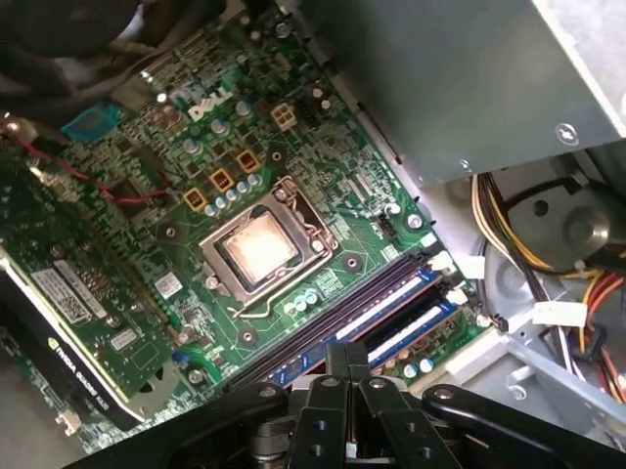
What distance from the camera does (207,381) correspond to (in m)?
0.228

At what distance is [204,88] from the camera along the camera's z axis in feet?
0.718

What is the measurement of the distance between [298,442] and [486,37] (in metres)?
0.108

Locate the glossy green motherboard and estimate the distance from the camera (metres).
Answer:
[175, 224], 0.222 metres

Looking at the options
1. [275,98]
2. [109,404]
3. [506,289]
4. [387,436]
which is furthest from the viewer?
[506,289]

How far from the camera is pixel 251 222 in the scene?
0.218 m

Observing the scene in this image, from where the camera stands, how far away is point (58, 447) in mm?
218

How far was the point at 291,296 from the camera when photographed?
22.6 centimetres

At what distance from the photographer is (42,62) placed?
131 mm

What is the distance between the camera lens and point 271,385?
115mm

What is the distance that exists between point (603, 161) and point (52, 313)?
299 millimetres

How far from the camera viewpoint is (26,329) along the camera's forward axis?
0.214 m

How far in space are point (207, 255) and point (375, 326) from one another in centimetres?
10.1

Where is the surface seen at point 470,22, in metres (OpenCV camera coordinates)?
(0.042, -0.057, 0.101)

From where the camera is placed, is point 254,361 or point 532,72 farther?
point 254,361

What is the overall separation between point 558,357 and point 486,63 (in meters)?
0.195

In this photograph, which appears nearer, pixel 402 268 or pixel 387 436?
pixel 387 436

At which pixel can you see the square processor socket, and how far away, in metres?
(259, 244), 0.219 metres

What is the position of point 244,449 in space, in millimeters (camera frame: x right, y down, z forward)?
(-18, 55, 100)
